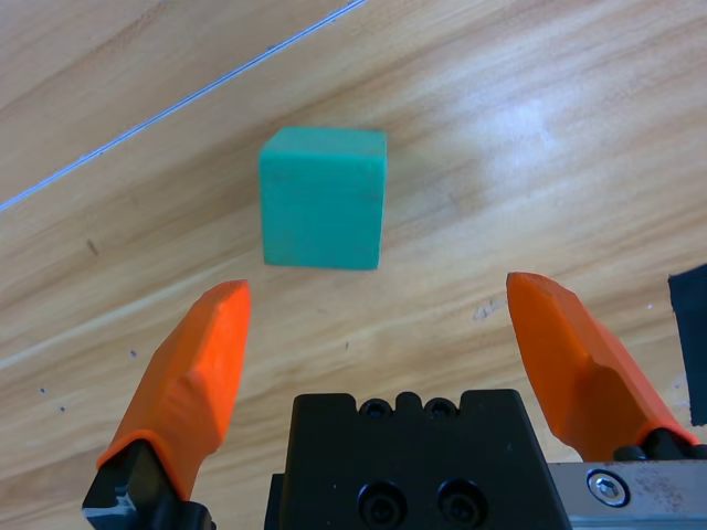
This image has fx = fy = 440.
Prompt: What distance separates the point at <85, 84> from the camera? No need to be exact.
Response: The point at <85, 84> sits about 17 cm away.

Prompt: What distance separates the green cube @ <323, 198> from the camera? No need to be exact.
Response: The green cube @ <323, 198> sits about 14 cm away.

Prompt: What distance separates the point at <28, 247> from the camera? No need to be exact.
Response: The point at <28, 247> sits about 20 cm away.

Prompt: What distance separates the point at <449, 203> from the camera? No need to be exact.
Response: The point at <449, 203> sits about 18 cm away.

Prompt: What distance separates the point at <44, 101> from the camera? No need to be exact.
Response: The point at <44, 101> sits about 17 cm away.

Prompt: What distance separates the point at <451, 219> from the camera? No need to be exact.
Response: The point at <451, 219> sits about 18 cm away.

